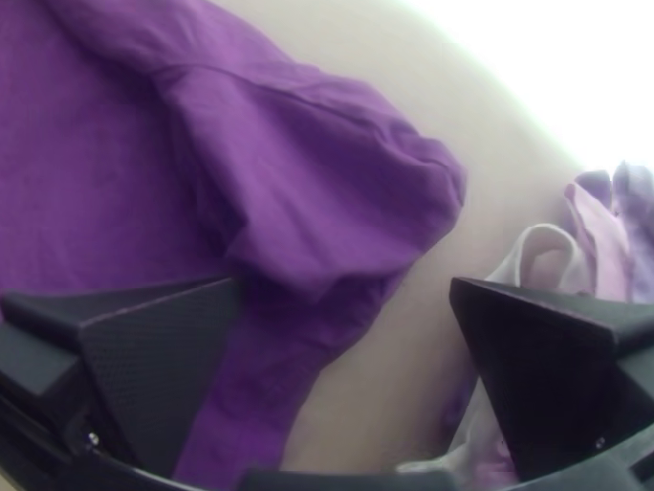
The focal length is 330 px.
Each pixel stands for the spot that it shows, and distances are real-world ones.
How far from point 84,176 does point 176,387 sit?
0.13 m

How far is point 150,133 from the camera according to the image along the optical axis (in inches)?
5.72

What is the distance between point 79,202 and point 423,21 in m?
0.26

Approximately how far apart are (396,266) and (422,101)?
0.406 feet

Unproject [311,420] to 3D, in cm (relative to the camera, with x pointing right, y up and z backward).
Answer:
(-1.0, -9.6, -16.1)

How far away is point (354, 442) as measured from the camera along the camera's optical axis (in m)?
0.16

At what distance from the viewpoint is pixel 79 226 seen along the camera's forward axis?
13.4 centimetres

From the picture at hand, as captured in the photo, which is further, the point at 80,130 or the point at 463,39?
the point at 463,39

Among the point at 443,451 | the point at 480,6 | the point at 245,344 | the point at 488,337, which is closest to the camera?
the point at 488,337

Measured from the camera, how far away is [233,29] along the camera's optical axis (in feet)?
0.41

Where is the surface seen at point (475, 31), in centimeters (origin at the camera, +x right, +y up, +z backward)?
(12.5, 17.8, -21.3)

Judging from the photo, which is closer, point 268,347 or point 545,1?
point 268,347

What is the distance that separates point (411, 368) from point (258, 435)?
91 millimetres

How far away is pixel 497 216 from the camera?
0.638 ft

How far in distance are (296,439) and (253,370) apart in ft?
0.19

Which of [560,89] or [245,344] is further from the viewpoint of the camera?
[560,89]

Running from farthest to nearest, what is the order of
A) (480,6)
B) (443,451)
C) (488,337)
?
(480,6), (443,451), (488,337)

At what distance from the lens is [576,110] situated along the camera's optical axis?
0.751 ft

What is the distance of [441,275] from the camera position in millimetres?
183

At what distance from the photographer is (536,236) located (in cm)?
12.6

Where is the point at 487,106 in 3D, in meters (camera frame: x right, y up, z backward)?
(0.117, 0.099, -0.203)

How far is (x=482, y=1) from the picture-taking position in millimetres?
222

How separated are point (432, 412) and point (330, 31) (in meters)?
0.25
